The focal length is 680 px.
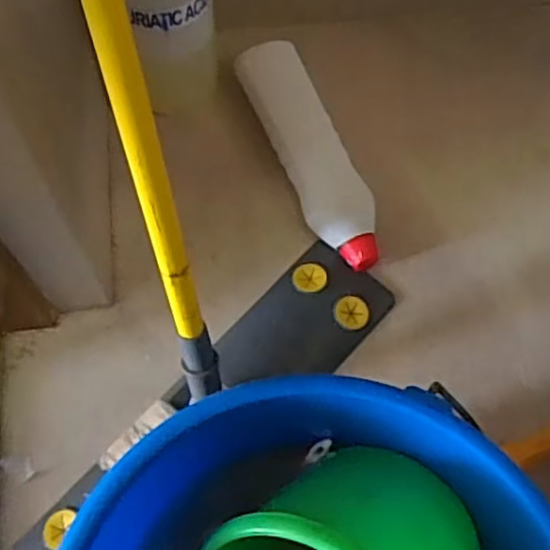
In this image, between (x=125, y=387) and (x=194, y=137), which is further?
(x=194, y=137)

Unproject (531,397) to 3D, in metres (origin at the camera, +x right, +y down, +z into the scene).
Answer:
(0.224, 0.107, 0.603)

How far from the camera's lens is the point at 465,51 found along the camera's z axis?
28.97 inches

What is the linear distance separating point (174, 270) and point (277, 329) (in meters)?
0.203

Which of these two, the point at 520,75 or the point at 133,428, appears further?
the point at 520,75

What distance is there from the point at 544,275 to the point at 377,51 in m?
0.286

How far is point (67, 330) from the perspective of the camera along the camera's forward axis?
0.615m

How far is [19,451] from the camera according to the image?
566 mm

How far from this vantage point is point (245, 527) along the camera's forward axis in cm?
33.0

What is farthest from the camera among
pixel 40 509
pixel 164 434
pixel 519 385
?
pixel 519 385

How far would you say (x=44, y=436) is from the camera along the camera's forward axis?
575mm

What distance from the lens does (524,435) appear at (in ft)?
1.911

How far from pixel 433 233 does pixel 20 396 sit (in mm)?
414

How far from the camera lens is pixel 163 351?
0.612 metres

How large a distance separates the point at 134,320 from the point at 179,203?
5.09 inches

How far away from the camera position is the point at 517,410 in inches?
23.44

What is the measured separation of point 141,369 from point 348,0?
0.447m

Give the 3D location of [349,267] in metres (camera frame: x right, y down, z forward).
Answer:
(0.069, -0.007, 0.640)

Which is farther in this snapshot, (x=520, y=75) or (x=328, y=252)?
(x=520, y=75)

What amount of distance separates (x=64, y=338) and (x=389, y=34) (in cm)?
45.7

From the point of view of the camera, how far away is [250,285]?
0.636 m

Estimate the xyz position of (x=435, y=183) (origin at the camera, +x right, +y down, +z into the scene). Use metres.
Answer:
(0.161, -0.092, 0.690)

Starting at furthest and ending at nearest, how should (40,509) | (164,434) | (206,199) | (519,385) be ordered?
1. (206,199)
2. (519,385)
3. (40,509)
4. (164,434)
